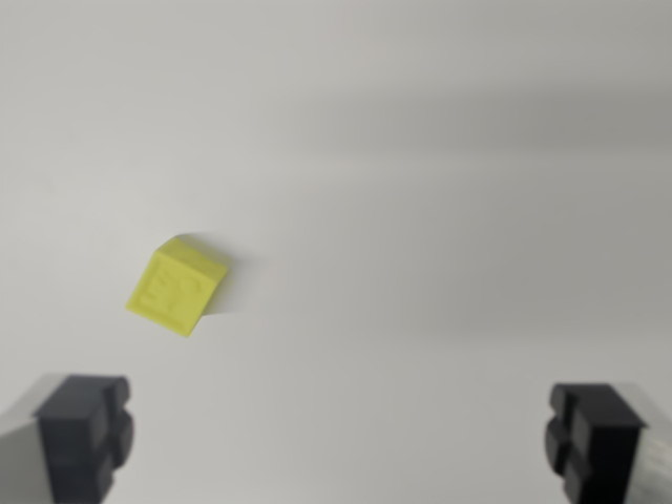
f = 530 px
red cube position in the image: no red cube visible
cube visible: yes
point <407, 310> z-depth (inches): 19
